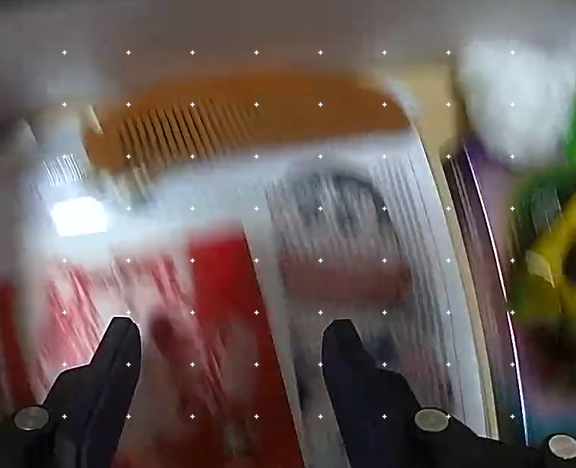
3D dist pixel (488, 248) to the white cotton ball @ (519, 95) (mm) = 61
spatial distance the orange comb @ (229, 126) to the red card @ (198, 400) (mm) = 93
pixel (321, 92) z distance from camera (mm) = 173
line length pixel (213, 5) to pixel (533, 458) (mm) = 142
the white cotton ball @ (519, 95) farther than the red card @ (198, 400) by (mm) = 23
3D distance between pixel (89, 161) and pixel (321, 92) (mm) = 90
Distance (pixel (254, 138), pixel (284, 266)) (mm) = 46
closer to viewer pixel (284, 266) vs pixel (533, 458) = pixel (533, 458)
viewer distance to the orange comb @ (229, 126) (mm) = 160
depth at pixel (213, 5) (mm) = 128
